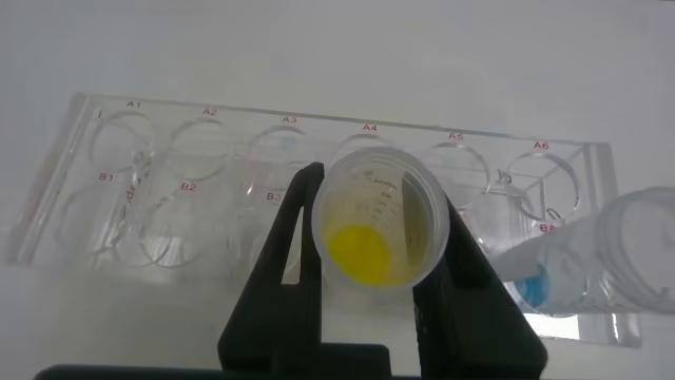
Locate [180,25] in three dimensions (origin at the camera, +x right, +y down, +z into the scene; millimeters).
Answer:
(-119, -130, 263)

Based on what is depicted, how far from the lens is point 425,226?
0.09 m

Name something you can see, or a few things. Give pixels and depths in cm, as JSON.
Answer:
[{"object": "rack", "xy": [190, 190], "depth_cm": 21.2}]

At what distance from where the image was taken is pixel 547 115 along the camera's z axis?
23.4cm

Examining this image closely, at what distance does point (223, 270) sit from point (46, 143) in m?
0.16

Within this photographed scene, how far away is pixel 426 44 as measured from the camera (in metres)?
0.26

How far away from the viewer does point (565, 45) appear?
254mm

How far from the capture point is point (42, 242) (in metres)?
0.21

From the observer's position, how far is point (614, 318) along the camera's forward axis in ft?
0.62

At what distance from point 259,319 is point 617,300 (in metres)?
0.09

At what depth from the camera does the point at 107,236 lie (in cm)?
20.7

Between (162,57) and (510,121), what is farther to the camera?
(162,57)

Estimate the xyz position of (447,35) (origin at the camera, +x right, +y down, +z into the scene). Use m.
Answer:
(0.085, -0.120, 0.258)

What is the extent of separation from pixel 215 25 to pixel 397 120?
0.16 metres

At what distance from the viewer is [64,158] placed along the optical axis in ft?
0.74

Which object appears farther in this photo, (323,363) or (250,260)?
(250,260)

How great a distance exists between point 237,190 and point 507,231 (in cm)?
16.6

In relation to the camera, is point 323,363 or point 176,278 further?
point 176,278
